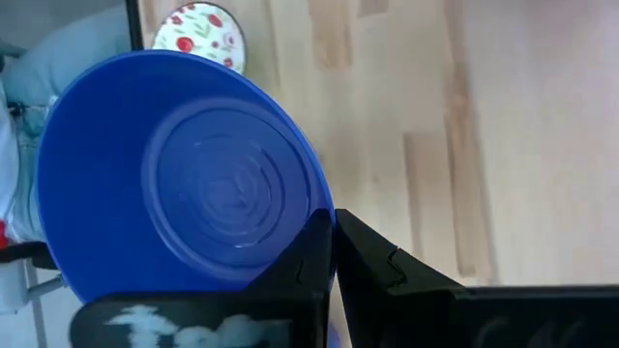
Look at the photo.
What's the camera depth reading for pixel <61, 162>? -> 12.2 cm
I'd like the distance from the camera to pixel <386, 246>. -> 7.6 cm
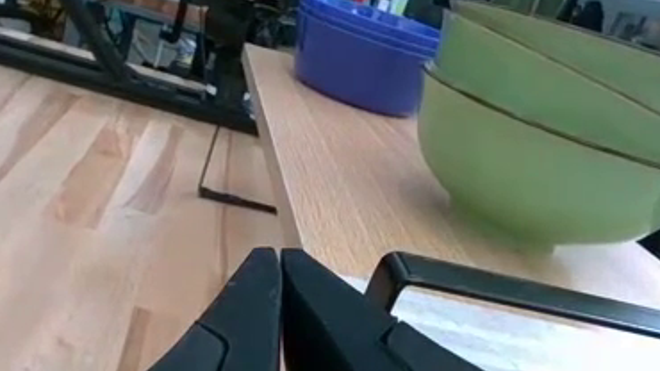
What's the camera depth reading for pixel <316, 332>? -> 7.8 cm
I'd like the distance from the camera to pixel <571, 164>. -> 21.5 cm
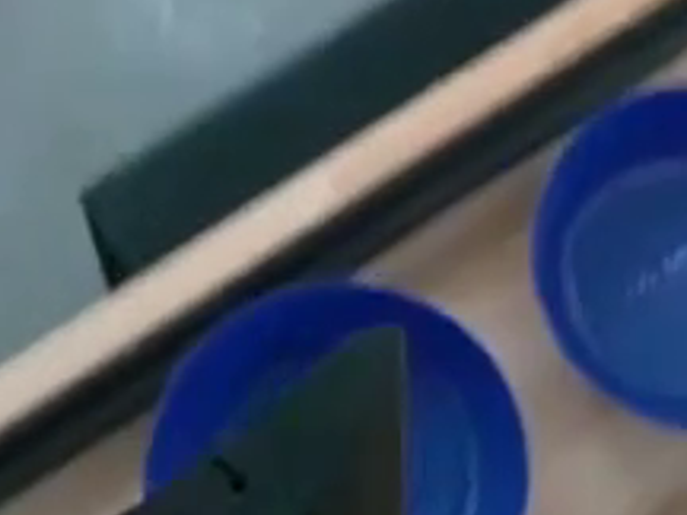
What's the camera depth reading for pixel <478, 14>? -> 73.3 cm
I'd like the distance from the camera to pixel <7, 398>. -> 37.5 cm
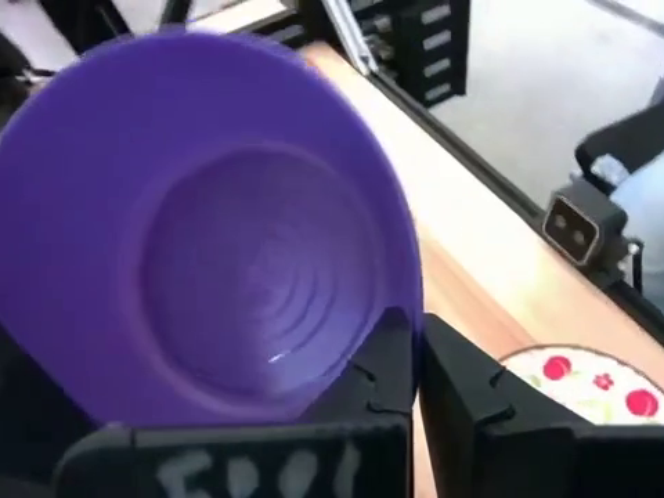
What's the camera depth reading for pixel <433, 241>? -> 36.2 cm
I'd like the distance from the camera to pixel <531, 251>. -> 33.8 cm
